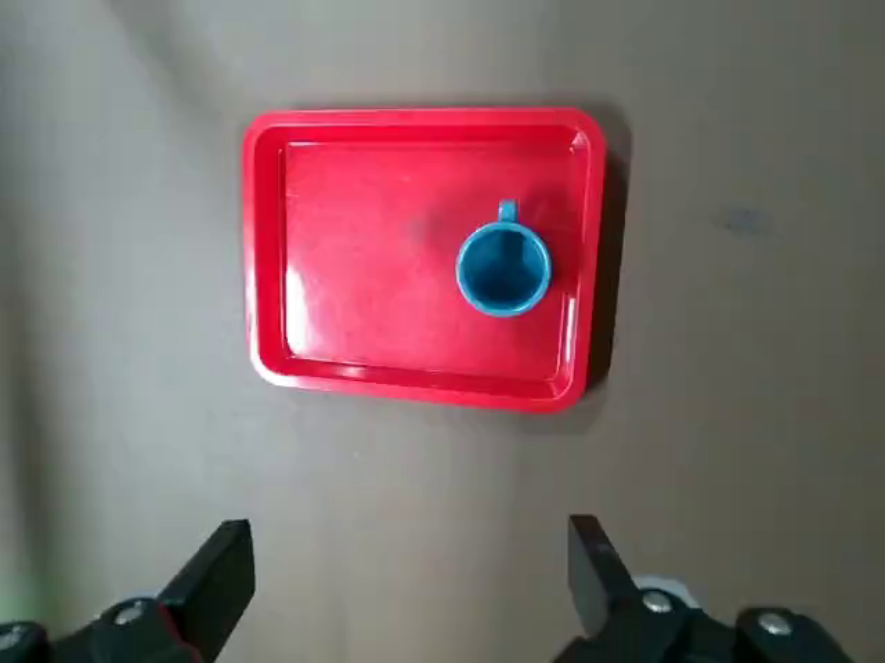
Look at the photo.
(1) Does the red tray @ 346,316 surpass 0.9 m in width? (Y/N)
Solution: N.
(2) How far does the red tray @ 346,316 sit from the blue cup @ 502,268? In m, please. Leave out the unit.
Solution: 0.17
(3) distance camera the red tray @ 346,316
In m, please. Leave out the unit.
Solution: 0.54
(4) Give me the depth of the blue cup @ 502,268. In m, please. Leave out the unit.
Solution: 0.49
